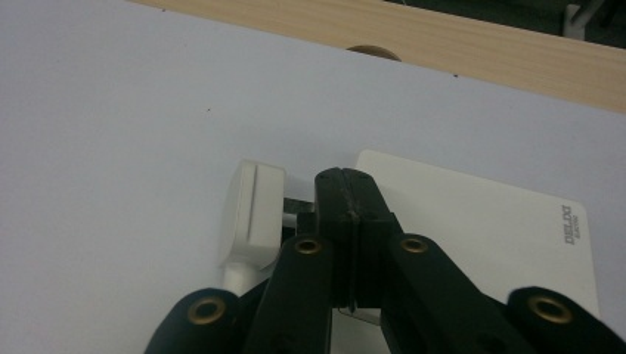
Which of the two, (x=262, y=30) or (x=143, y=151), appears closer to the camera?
(x=143, y=151)

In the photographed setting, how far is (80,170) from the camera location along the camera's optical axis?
159 millimetres

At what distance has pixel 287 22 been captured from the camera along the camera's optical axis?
0.769 ft

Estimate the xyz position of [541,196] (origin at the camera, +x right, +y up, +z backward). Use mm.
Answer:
(86, -8, -120)

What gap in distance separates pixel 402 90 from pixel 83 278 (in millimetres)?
180

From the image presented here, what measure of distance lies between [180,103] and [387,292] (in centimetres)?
15.8

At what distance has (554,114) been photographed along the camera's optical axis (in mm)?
173

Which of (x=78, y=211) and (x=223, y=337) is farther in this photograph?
(x=78, y=211)

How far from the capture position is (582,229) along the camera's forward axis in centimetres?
11.3

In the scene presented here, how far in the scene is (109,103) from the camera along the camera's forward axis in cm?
18.4

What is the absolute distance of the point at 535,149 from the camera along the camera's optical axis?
6.35 inches

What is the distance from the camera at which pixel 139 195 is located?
151mm

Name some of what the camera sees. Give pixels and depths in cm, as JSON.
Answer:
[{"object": "white plug", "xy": [251, 214], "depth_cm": 10.7}, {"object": "white power strip", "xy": [479, 221], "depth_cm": 11.5}]

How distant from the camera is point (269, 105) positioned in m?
0.18

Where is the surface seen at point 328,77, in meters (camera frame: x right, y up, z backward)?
(0.010, 0.059, -0.192)

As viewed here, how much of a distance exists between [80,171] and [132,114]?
0.04m

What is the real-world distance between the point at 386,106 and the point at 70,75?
0.19 metres

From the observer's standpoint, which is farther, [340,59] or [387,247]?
[340,59]
